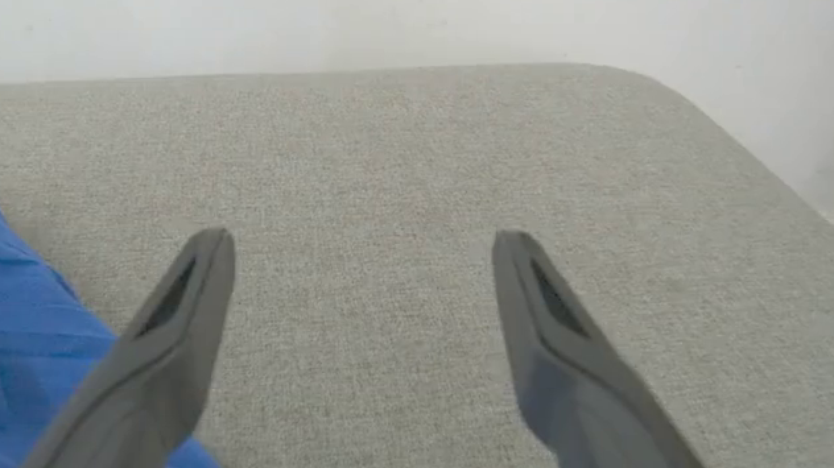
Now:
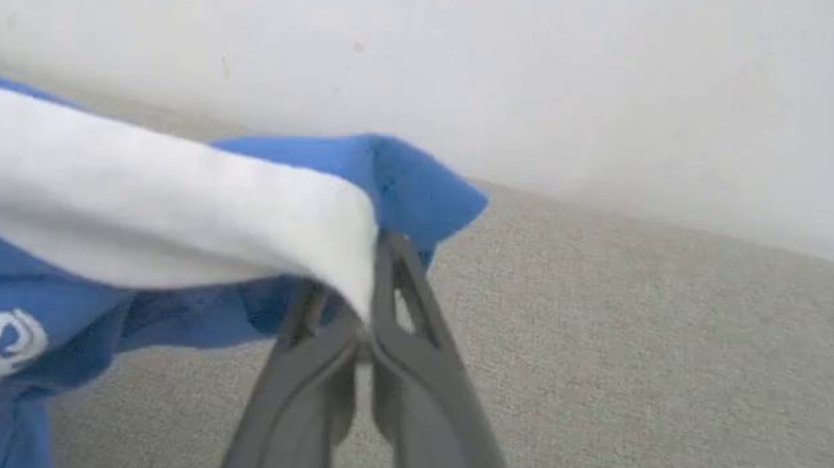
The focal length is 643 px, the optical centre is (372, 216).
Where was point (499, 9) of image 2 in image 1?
out of view
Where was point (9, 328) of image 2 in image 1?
moved
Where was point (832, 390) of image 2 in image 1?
[577, 140]
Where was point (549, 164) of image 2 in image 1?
[283, 48]
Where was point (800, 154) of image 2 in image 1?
out of view
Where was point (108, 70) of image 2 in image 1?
out of view
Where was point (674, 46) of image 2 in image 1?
out of view
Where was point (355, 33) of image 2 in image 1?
out of view
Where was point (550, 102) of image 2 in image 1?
out of view
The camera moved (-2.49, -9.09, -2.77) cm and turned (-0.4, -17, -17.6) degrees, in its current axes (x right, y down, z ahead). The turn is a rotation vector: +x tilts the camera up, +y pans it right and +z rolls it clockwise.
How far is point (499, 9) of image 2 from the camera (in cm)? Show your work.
Match in image 1: out of view, so can't triangulate
Estimated depth ~ 49.0 cm
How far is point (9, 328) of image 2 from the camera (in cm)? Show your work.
Match in image 1: it moved, so can't triangulate
Estimated depth ~ 12.1 cm
